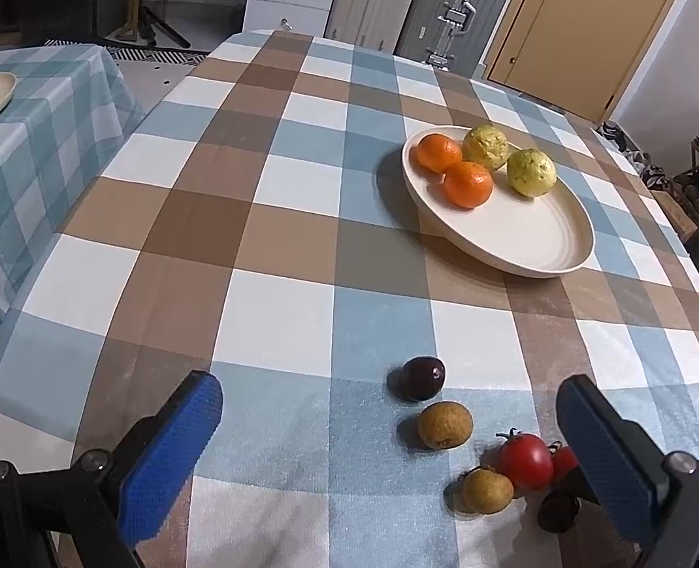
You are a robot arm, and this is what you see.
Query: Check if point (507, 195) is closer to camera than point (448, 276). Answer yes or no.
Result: No
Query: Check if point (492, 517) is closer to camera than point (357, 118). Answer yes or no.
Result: Yes
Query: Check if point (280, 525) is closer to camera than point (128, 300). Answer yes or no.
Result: Yes
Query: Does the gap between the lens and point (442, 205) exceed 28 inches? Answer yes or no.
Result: No
